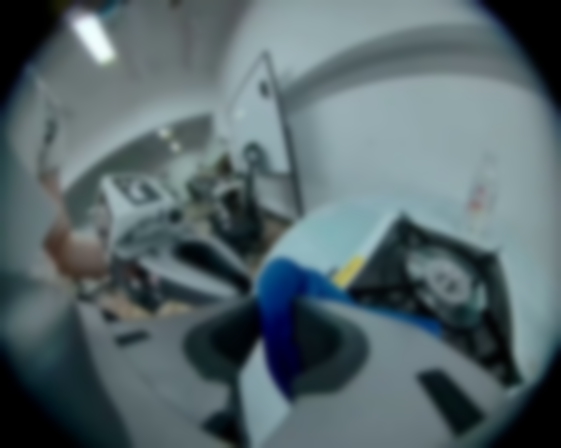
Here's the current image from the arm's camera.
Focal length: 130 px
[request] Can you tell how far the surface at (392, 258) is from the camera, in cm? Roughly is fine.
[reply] The surface at (392, 258) appears at a camera distance of 14 centimetres.
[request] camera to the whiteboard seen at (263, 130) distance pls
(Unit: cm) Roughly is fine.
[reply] The distance from the camera to the whiteboard seen at (263, 130) comes out to 91 centimetres.
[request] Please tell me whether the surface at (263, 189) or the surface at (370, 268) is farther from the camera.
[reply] Between the surface at (263, 189) and the surface at (370, 268), the one lying at greater depth is the surface at (263, 189).
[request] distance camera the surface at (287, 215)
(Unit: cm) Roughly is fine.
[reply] The distance from the camera to the surface at (287, 215) is 187 centimetres.
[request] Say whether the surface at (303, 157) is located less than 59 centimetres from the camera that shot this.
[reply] No.
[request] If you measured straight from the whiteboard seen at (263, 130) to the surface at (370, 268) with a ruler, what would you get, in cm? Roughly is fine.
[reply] The whiteboard seen at (263, 130) and the surface at (370, 268) sit about 115 centimetres from each other.
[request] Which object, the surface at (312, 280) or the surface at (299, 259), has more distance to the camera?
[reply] Between the surface at (312, 280) and the surface at (299, 259), the one lying at greater depth is the surface at (299, 259).
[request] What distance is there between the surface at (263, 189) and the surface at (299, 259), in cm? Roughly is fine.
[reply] A straight line from the surface at (263, 189) to the surface at (299, 259) would be 206 centimetres long.
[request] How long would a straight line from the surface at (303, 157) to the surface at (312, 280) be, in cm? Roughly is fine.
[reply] The vector from the surface at (303, 157) to the surface at (312, 280) has a length of 125 centimetres.
